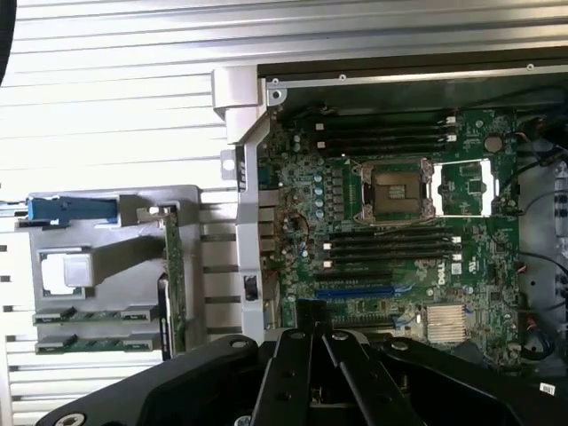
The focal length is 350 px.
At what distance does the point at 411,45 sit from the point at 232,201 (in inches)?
11.05

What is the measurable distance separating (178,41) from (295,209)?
0.816 ft

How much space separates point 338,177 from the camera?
15.92 inches

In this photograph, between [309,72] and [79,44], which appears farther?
[79,44]

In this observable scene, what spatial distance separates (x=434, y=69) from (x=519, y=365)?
368 millimetres

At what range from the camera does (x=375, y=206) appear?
407mm

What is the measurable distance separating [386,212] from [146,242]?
0.949ft

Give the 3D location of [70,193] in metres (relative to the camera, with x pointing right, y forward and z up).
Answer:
(-0.270, 0.439, 0.031)

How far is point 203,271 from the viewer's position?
0.44m

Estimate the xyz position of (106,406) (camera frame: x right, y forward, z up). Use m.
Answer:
(-0.038, 0.075, -0.041)

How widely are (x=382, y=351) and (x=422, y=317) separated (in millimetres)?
349

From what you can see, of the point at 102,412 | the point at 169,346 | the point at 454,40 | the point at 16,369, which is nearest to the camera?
the point at 102,412

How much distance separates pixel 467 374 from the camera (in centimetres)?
9.0

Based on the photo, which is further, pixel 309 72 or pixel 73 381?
pixel 73 381

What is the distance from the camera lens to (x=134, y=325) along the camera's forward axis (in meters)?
0.44

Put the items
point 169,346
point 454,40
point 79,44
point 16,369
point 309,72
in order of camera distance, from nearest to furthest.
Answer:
point 309,72, point 169,346, point 454,40, point 79,44, point 16,369

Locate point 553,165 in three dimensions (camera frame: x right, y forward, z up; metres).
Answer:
(0.320, 0.409, 0.061)

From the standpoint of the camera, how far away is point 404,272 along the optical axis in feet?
1.35

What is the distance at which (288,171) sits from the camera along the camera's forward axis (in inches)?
16.16

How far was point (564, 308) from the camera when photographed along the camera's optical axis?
41.1 centimetres

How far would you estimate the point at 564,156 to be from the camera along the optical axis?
401 mm

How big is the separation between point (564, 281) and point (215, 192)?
436 millimetres

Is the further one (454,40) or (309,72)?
(454,40)
